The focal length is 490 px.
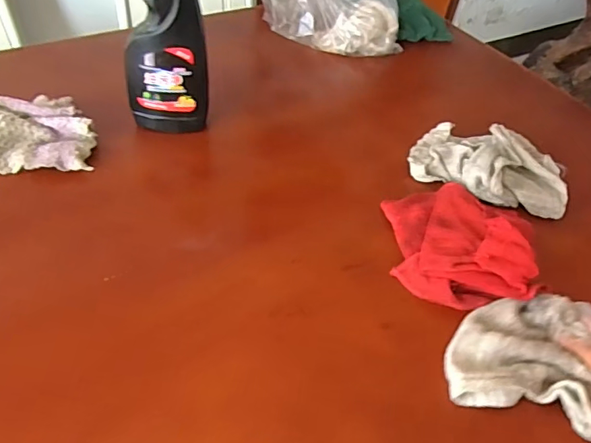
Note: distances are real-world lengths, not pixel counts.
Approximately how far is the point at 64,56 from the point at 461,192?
51.3 cm

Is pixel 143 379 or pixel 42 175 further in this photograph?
pixel 42 175

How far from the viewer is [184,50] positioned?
520mm

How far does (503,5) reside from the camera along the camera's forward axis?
2.04m

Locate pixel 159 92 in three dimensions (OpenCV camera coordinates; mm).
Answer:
(-153, -145, 554)

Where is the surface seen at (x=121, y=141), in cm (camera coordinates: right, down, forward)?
(-20.5, -9.6, 58.5)

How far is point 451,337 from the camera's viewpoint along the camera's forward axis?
0.43 m

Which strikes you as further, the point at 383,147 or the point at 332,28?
the point at 332,28

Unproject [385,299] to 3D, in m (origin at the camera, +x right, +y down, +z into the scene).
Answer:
(0.083, 0.072, 0.457)

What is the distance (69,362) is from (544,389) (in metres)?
0.37

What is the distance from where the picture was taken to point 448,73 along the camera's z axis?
2.563ft

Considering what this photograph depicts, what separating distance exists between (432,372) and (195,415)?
0.19 meters

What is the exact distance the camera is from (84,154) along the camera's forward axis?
0.54m

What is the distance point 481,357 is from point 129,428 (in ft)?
0.93

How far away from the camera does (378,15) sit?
2.460 ft

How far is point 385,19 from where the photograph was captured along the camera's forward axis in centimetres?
75.5

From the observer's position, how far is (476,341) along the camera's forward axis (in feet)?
1.39

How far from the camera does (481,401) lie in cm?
39.4

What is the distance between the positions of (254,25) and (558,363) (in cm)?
59.8

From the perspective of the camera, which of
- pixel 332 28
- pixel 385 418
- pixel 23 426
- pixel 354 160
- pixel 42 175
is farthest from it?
pixel 332 28

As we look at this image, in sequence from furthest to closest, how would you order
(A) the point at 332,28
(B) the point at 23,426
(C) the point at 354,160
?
(A) the point at 332,28 → (C) the point at 354,160 → (B) the point at 23,426

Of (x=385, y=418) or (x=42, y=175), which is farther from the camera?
(x=42, y=175)

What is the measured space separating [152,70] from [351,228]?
275 mm
